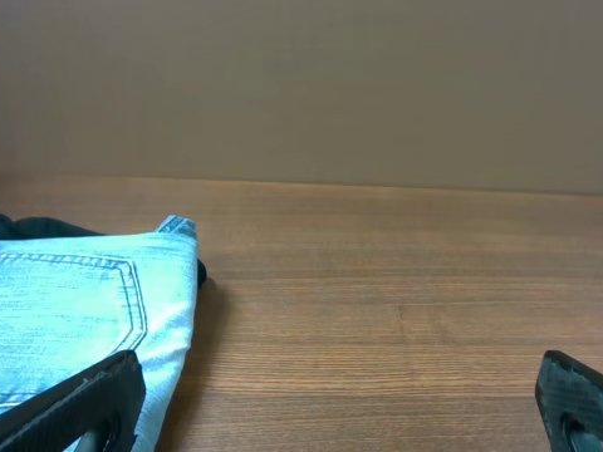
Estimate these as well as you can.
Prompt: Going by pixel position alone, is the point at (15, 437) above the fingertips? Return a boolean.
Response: False.

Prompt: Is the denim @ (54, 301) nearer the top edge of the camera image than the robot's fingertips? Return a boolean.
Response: True.

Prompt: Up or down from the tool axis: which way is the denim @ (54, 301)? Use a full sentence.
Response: For pointing at the denim @ (54, 301), the required vertical shift in gripper coordinates is down.

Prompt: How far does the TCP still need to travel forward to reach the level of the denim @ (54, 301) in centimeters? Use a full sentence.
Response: Projected onto the approach axis, the distance from the fingertips to the denim @ (54, 301) comes to 15.5 centimeters.

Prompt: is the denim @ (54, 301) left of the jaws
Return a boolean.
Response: True

